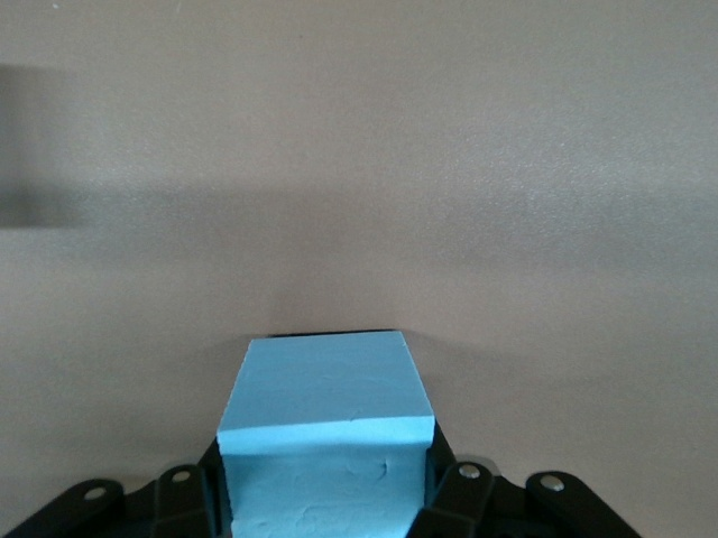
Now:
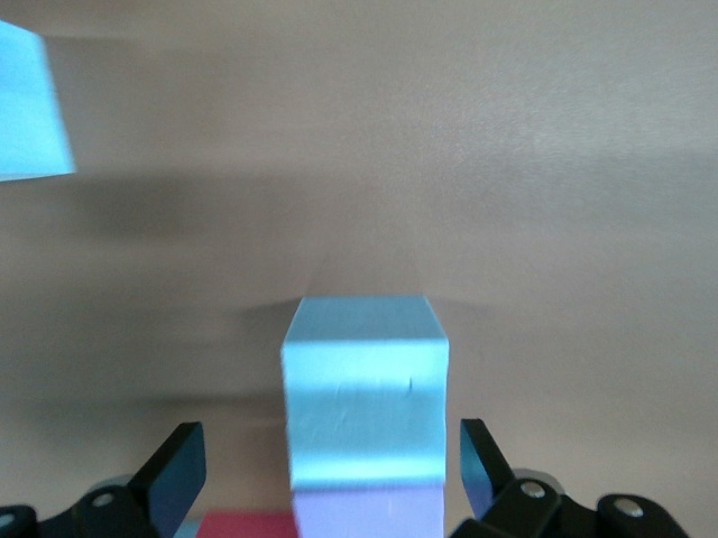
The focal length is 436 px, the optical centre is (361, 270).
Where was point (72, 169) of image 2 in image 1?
out of view
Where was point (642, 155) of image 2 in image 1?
[647, 219]
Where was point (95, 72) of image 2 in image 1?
[24, 96]
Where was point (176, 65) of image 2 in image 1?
[119, 93]
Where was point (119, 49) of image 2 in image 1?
[53, 72]
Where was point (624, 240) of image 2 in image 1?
[626, 313]
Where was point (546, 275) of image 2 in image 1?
[537, 349]
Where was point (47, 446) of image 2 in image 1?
out of view
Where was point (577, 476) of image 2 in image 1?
out of view
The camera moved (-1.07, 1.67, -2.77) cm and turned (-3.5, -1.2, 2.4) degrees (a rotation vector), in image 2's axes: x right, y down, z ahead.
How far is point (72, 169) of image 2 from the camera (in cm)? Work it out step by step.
In image 1: out of view, so can't triangulate
Depth by eye ≈ 20.3 cm
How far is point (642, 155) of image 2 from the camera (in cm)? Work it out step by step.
In image 1: (647, 219)
Lens distortion: small
Corrected for the turn = (647, 219) rotated by (3.5, 1.2, -2.4) degrees = (660, 178)
Parallax in y = 178 - 155 = 23 px
Pixels from centre = 178 - 270 = -92 px
Depth = (focal length · move down - pixels from centre · move ahead) / parallax = (436 · 1.67 - (-92) · (-2.77)) / 23 = (728.12 - 254.84) / 23 = 473.28 / 23 = 20.6 cm
